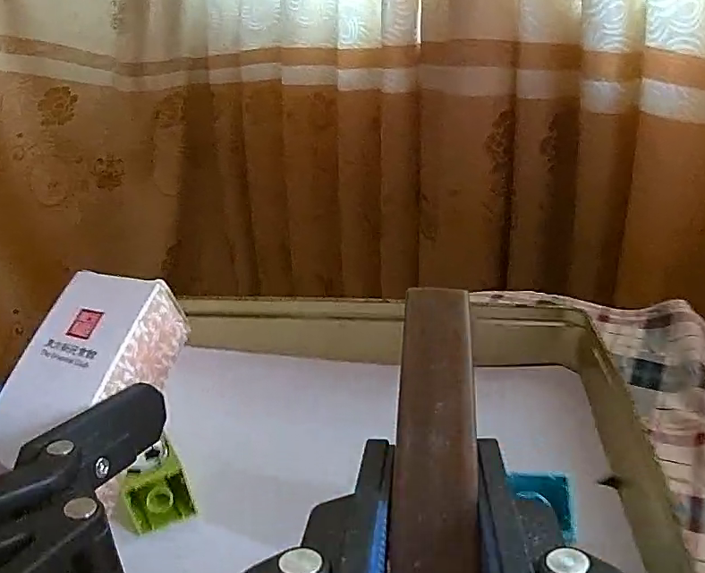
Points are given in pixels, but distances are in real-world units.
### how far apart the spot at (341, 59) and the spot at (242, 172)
about 44.2 centimetres

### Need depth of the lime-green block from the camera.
about 22.2 centimetres

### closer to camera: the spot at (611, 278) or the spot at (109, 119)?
the spot at (611, 278)

